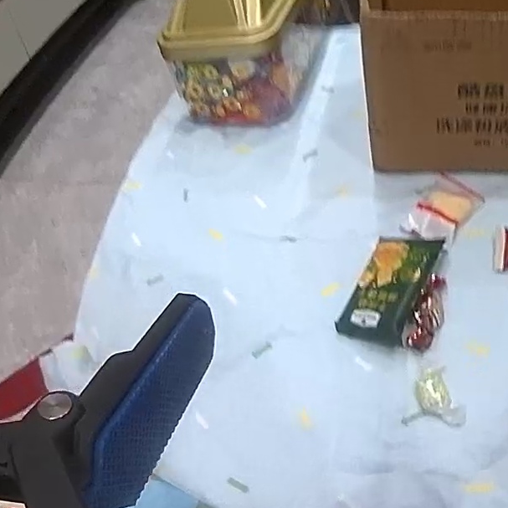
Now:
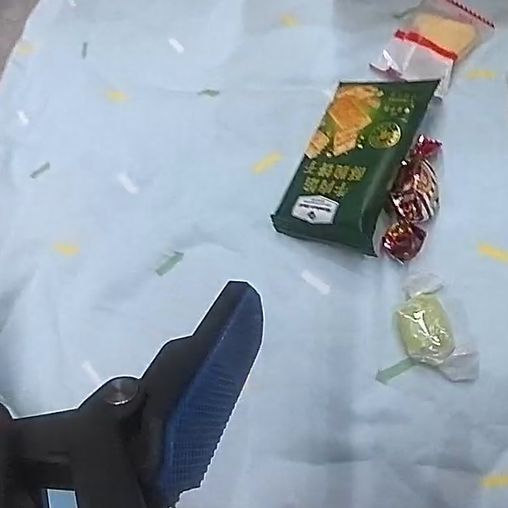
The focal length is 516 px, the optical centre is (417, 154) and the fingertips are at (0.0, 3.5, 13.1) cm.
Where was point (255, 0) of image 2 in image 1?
[317, 173]
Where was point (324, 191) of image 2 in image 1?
[371, 307]
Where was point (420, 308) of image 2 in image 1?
[430, 379]
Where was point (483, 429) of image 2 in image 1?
[469, 455]
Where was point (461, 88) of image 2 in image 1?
[460, 243]
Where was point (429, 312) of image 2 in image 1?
[435, 382]
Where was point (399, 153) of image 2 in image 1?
[419, 285]
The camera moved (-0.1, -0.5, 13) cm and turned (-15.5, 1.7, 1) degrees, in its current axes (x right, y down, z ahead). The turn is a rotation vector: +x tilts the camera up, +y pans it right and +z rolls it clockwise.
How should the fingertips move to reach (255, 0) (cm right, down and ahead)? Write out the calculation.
In image 1: (317, 173)
Lens distortion: too large to triangulate
Depth by eye ≈ 29.5 cm
Right of the camera ≈ -9.9 cm
Down from the camera ≈ -9.4 cm
Offset = (right, down, depth) - fingertips = (-9.9, -9.4, 29.5) - (0.0, 3.5, 13.1) = (-9.9, -12.9, 16.4) cm
Would closing now pinch that exact spot? no
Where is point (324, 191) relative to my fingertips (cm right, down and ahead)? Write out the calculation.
In image 1: (371, 307)
Lens distortion: small
Corrected for the turn = (371, 307) rotated by (15.5, -1.7, -1) degrees = (359, 164)
Parallax in x = 359 - 324 = 35 px
Pixels from centre = 359 - 417 = -58 px
Depth = (focal length · move right - pixels from centre · move ahead) / parallax = (516 · (-0.1) - (-58) · 13) / 35 = (-51.6 - (-754)) / 35 = 702.4 / 35 = 20.1 cm
Right of the camera = (x - centre x) · depth / focal length = (324 - 417) · 20.1 / 516 = -3.6 cm
Down from the camera = (y - centre y) · depth / focal length = (191 - 154) · 20.1 / 516 = 1.4 cm
Offset = (right, down, depth) - fingertips = (-3.6, 1.4, 20.1) - (0.0, 3.5, 13.1) = (-3.6, -2.1, 7.0) cm
Would closing now pinch that exact spot? no
